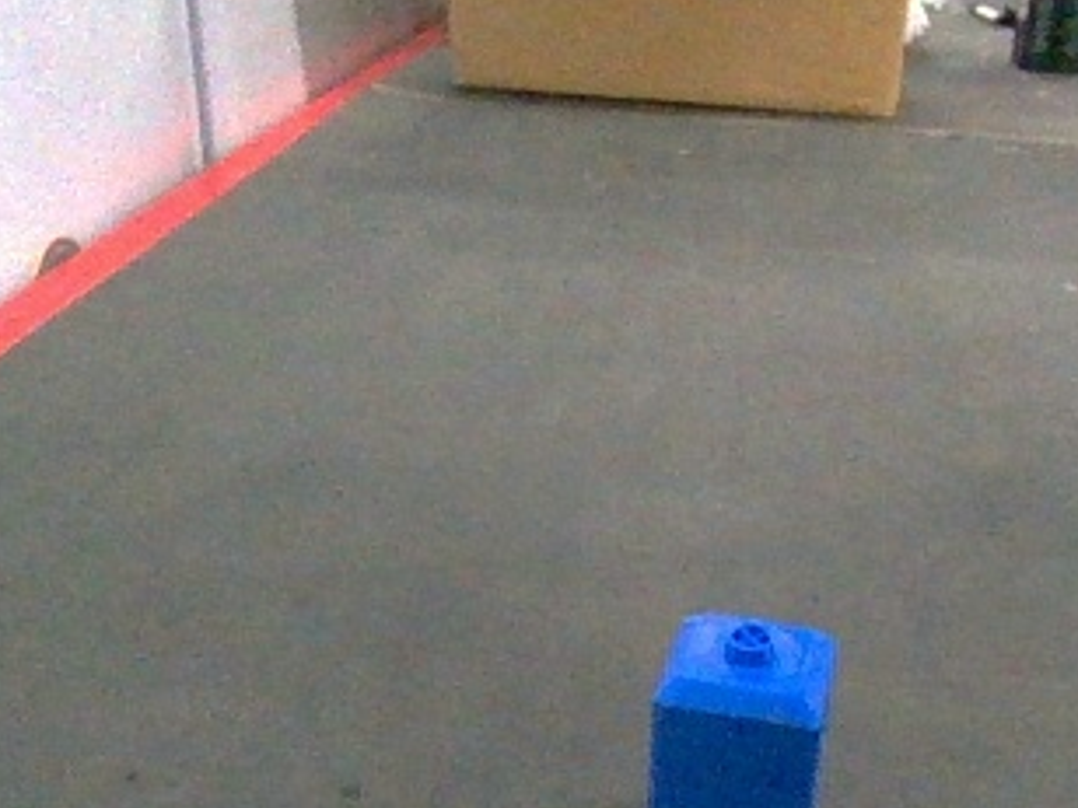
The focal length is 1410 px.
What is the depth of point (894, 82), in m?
1.403
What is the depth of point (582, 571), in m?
0.582
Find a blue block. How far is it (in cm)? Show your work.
Pixel: (740, 764)
Endpoints: (648, 752), (822, 776)
Apparent span = √((822 − 648)² + (776 − 752)²) = 176 px
Real span ≈ 4.8 cm
Distance = focal length × real span ÷ apparent span = 1410 × 4.8 ÷ 176 = 38.5 cm
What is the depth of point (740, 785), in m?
0.386
